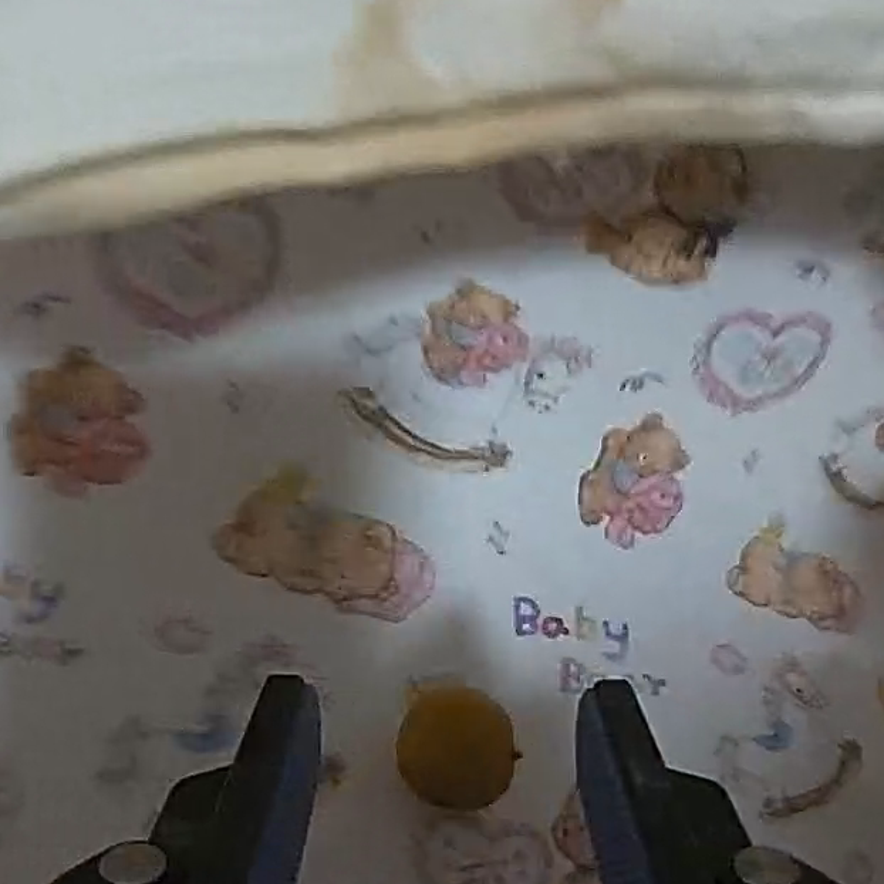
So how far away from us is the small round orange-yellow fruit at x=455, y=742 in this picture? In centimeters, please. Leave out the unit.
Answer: 17.5
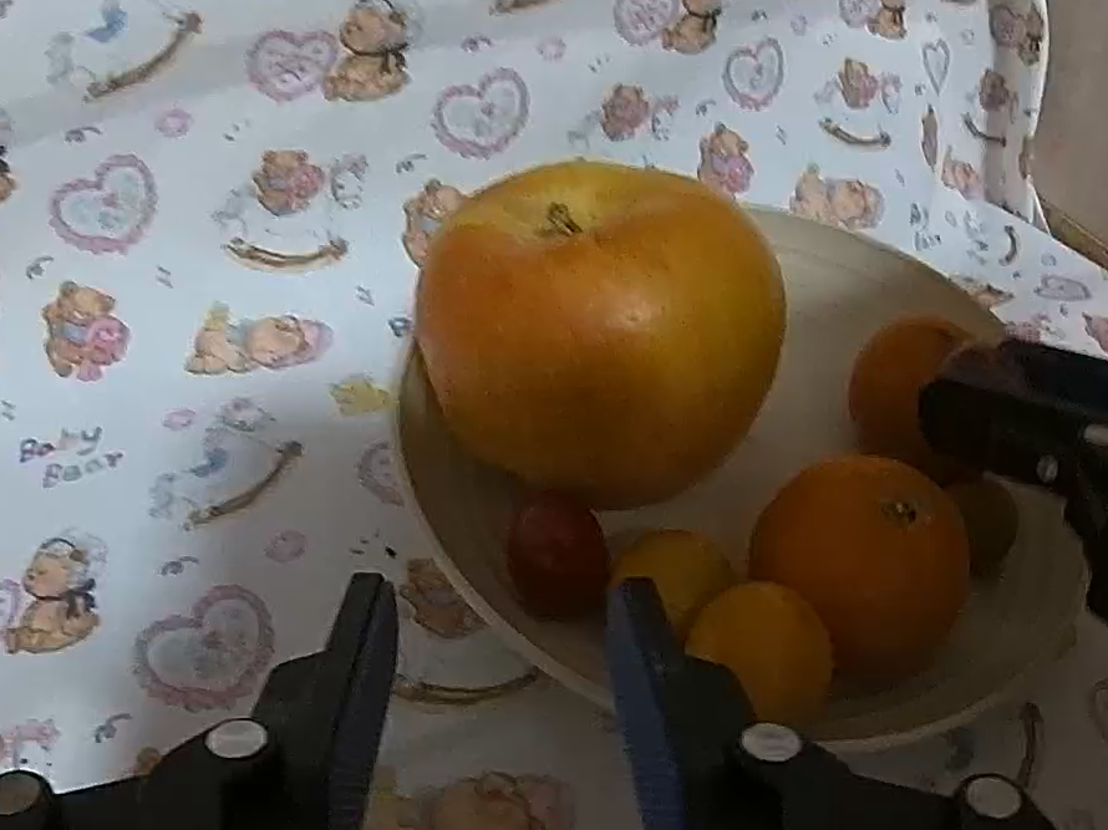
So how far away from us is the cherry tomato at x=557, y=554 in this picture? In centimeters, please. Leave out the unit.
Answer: 15.6
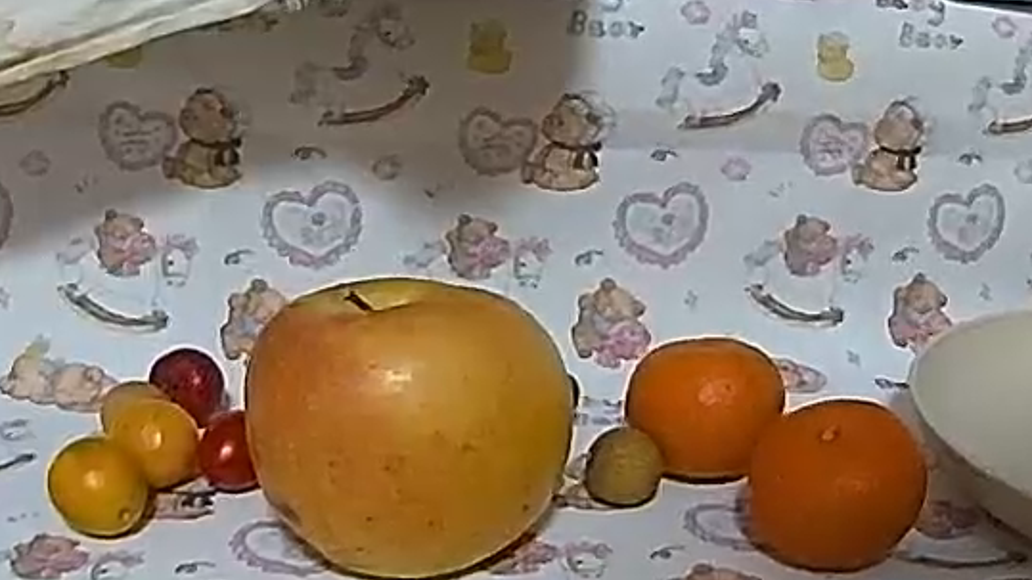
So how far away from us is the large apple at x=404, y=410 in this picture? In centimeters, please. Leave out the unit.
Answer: 28.5
